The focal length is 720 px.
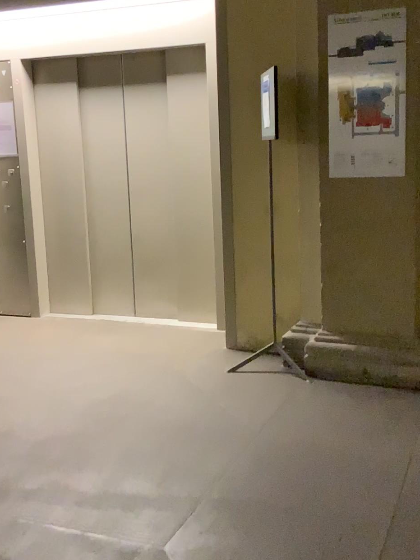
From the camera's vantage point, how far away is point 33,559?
254 centimetres

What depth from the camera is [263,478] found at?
3.06m

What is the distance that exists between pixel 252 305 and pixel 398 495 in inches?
81.2

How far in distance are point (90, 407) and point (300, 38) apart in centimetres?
251

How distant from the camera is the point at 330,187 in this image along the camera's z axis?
4124mm

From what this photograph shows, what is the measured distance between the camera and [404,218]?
13.3 ft

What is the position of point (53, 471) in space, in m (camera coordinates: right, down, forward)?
(-0.68, 0.83, 3.18)

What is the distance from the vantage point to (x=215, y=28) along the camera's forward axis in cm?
458

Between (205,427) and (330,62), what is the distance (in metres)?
2.10

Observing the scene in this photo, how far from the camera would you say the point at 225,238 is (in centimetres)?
480

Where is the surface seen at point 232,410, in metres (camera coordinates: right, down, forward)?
(0.12, 0.68, 3.80)

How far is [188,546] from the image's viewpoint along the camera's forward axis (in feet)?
8.48

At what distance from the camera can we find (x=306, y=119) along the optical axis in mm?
4182

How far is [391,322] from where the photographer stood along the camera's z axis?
13.7 ft

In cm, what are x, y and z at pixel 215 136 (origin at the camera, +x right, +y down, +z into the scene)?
(4, -94, 469)
